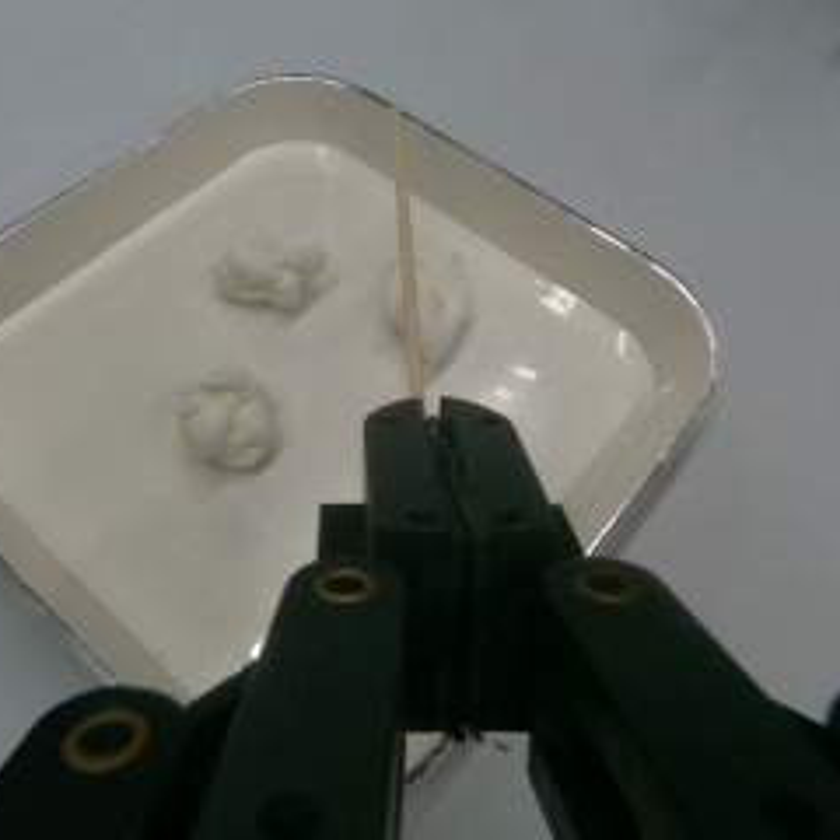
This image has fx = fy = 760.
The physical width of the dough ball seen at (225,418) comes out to 1.9 cm.
